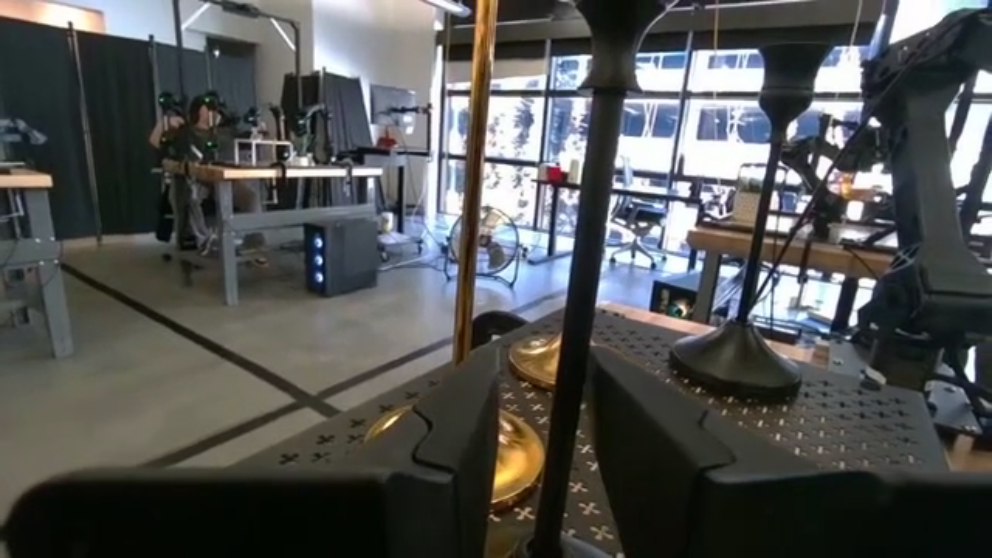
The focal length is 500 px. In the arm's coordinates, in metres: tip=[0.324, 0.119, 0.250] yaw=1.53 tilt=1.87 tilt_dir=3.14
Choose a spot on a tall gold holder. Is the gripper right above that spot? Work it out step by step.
Tall gold holder: at (521, 447)
Going straight down, the gripper lands at: (525, 521)
Error right in the image: about 0.005 m
Error up in the image: about 0.082 m
Image right, in the arm's axes = (cos(yaw), sin(yaw)) = (cos(1.53), sin(1.53)) = (0.041, 0.999)
Image up, in the arm's axes = (-sin(yaw), cos(yaw)) = (-0.999, 0.041)
Move = error right * image right + error up * image up = 0.005 * (0.041, 0.999) + 0.082 * (-0.999, 0.041) = (-0.082, 0.008) m
Target = tip + move = (0.324, 0.119) + (-0.082, 0.008) = (0.242, 0.127) m
Distance to move = sqrt((-0.082)^2 + 0.008^2) = 0.082 m
Lined up (within 0.02 m)? 0.082 >= 0.02, so no
